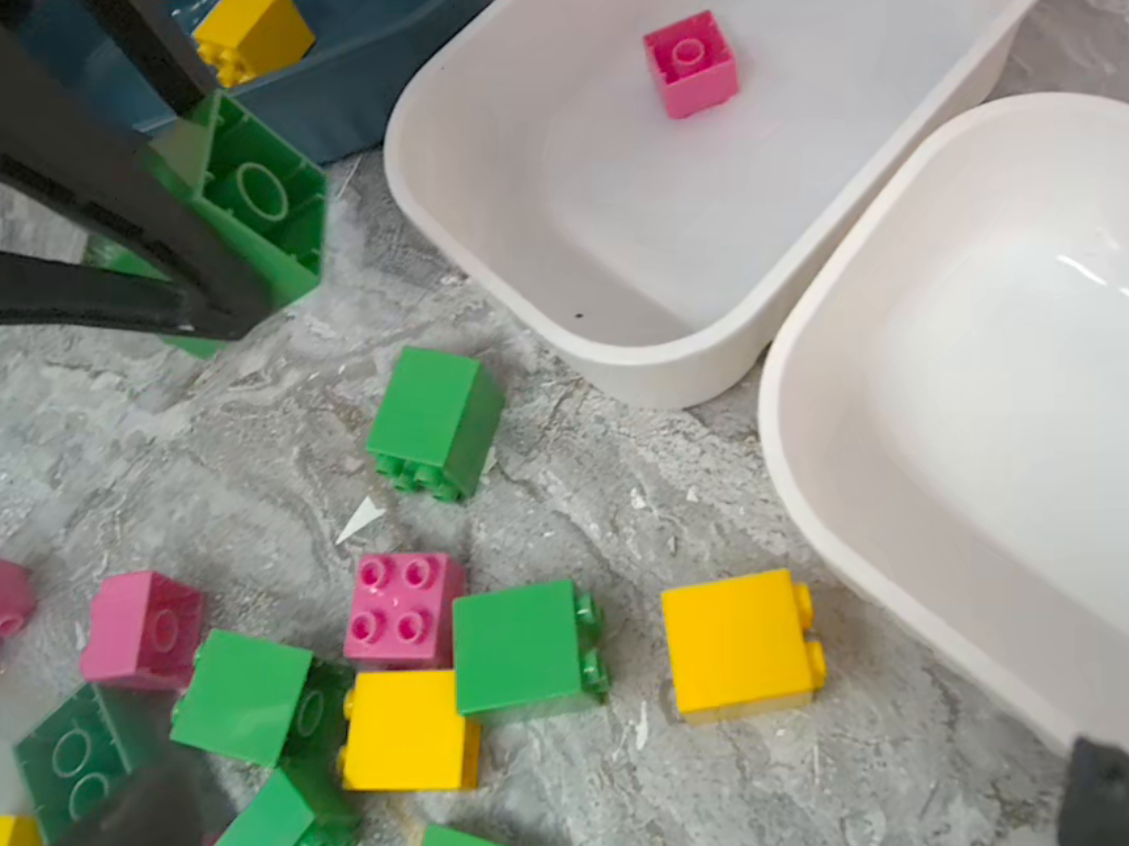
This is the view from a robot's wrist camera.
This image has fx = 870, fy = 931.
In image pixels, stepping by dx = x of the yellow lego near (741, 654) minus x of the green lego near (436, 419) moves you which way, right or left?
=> right
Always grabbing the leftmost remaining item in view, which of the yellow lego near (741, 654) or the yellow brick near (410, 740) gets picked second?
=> the yellow lego
